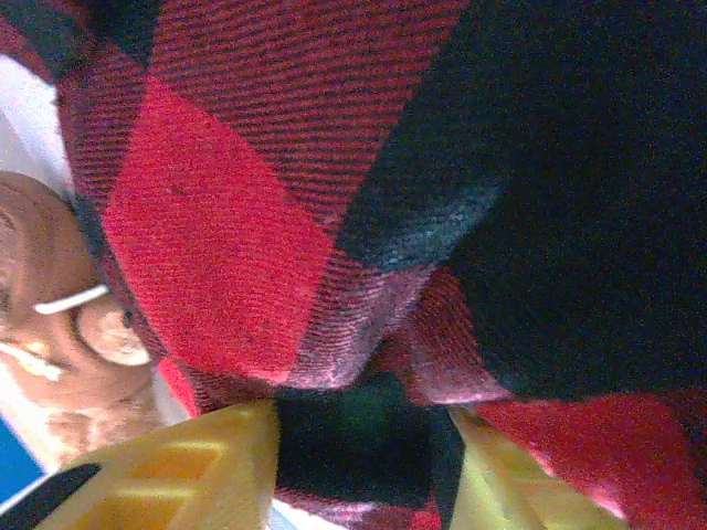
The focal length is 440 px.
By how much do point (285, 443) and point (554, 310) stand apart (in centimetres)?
5.8

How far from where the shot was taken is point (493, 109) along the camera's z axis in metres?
0.055

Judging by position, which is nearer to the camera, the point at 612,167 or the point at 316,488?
the point at 612,167

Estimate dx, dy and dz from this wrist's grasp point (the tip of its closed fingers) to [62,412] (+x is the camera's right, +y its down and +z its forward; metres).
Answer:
(-0.232, 0.084, 0.248)

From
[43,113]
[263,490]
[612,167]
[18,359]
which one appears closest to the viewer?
[612,167]

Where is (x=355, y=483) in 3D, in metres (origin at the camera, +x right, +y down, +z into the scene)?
(0.001, 0.044, 0.086)

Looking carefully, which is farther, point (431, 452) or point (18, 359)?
point (18, 359)

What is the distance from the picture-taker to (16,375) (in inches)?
12.74

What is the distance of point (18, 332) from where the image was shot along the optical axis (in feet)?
1.004

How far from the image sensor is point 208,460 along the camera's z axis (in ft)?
0.235

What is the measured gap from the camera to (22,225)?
283 mm

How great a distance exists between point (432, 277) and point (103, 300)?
31.1 centimetres

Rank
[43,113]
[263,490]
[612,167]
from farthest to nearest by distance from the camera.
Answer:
[43,113] → [263,490] → [612,167]

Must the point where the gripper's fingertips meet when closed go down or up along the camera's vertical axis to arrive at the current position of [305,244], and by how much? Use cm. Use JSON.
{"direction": "up", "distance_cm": 3.7}

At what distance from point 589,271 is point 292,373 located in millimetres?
49

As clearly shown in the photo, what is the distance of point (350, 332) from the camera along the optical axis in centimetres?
7.1

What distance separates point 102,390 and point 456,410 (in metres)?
0.337

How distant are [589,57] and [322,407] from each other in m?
0.070

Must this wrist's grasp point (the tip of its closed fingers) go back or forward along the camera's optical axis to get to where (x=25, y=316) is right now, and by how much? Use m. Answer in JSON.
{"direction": "forward", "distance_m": 0.208}

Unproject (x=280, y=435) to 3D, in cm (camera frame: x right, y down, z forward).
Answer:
(-1.5, 3.6, 9.1)

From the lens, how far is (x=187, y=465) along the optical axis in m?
0.073

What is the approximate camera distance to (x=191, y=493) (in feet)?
0.189

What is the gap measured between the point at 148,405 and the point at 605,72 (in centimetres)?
40.0

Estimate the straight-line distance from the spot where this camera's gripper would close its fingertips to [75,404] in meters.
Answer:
0.328

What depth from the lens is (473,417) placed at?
7.9 centimetres

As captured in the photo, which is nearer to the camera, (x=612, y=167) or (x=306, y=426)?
(x=612, y=167)

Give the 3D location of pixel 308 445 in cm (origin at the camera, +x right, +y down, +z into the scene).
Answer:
(-0.9, 3.6, 8.7)
